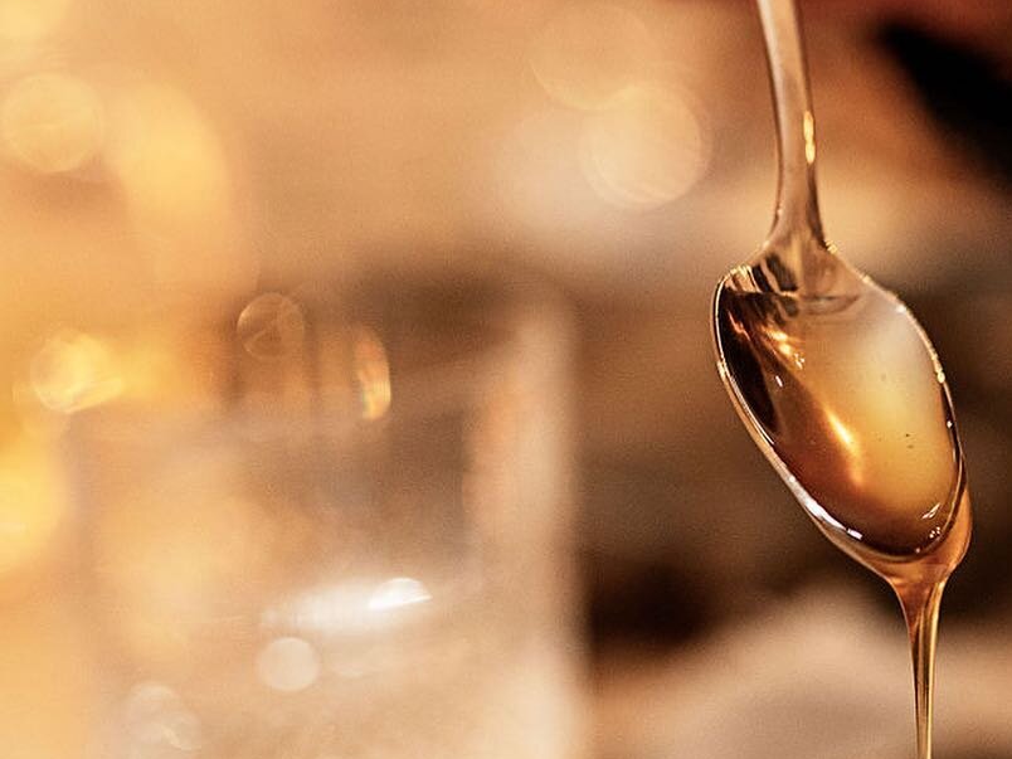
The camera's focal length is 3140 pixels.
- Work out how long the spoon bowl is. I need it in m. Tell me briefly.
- At its longest, the spoon bowl measures roughly 0.040 m.
